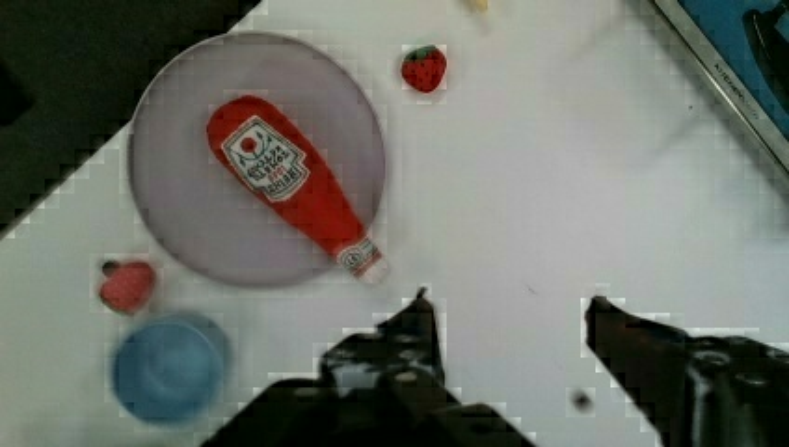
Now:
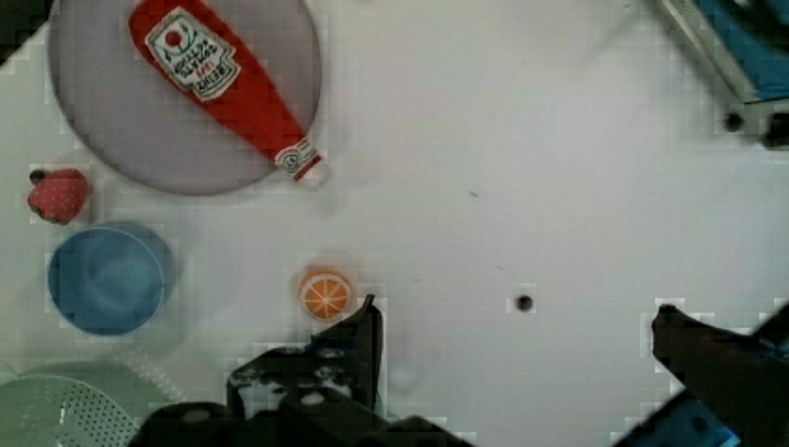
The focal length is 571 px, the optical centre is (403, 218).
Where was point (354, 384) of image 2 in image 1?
on the gripper
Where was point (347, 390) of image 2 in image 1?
on the gripper
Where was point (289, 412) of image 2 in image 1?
on the gripper
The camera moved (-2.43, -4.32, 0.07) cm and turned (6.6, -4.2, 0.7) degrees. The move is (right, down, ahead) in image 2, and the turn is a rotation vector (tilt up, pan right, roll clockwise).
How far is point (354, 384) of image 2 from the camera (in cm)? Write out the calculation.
Same point in image 1: it moves with the camera, so can't triangulate
Depth ≈ 11.2 cm
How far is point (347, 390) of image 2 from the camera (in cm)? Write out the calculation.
Same point in image 1: it moves with the camera, so can't triangulate
Depth ≈ 10.9 cm
